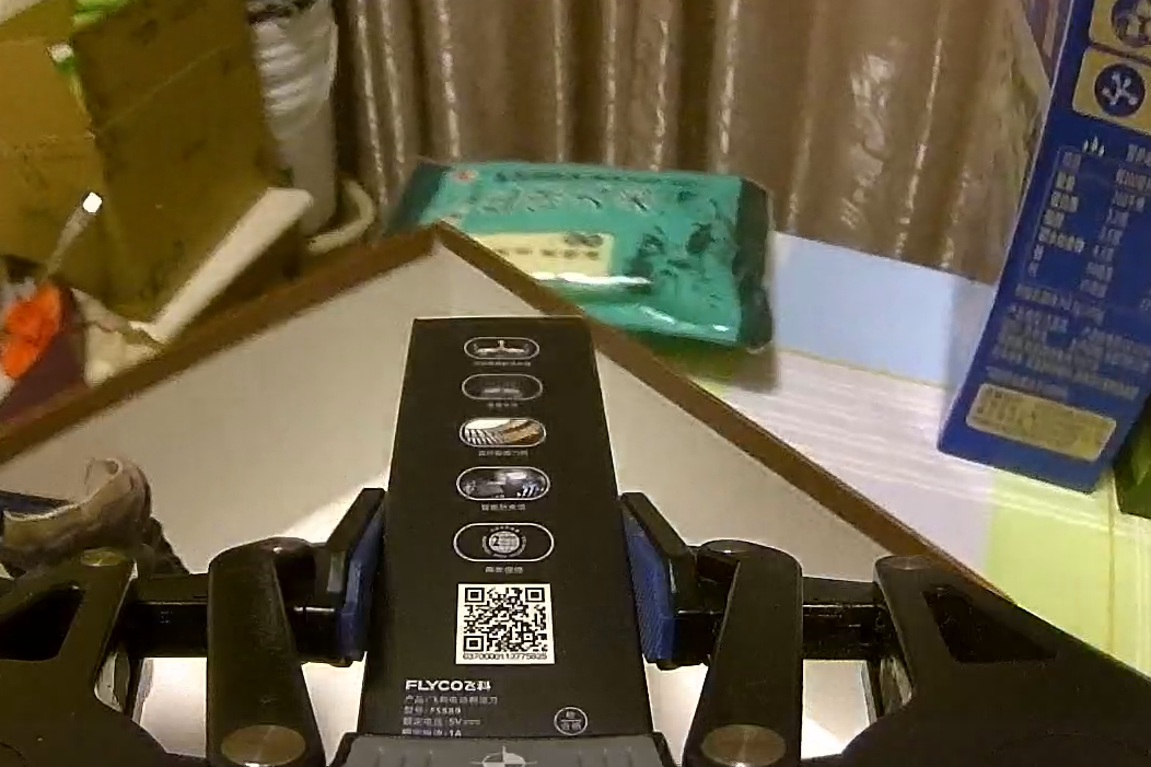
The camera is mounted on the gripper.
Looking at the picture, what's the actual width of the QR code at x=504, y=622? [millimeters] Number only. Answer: 13
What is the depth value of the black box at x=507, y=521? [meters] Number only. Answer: 0.120
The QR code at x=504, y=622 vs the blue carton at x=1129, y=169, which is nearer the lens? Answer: QR code
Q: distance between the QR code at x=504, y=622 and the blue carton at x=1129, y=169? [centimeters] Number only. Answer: 28.7
